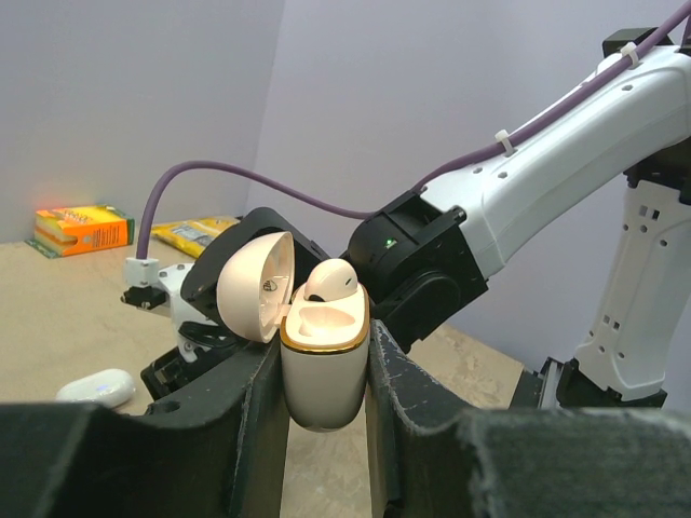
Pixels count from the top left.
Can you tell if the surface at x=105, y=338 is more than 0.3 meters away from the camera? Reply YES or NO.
YES
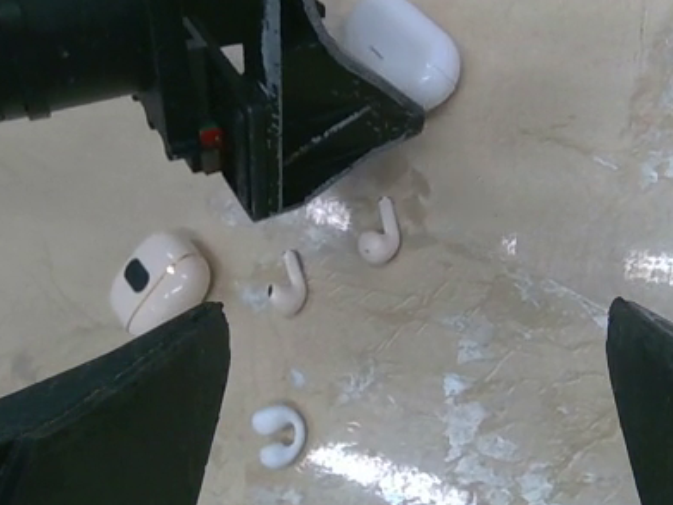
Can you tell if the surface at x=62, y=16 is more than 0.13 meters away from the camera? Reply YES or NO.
YES
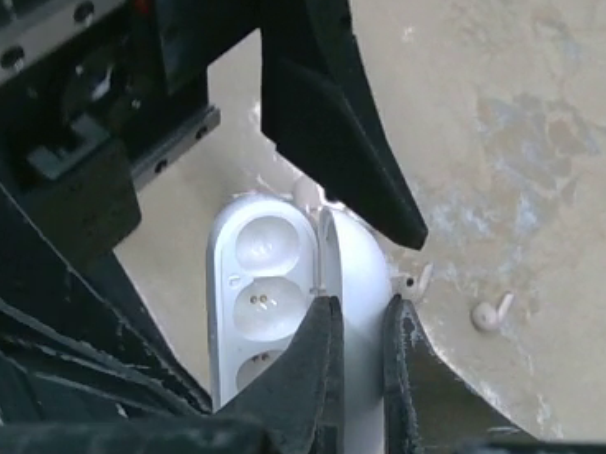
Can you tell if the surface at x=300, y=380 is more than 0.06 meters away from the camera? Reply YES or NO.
YES
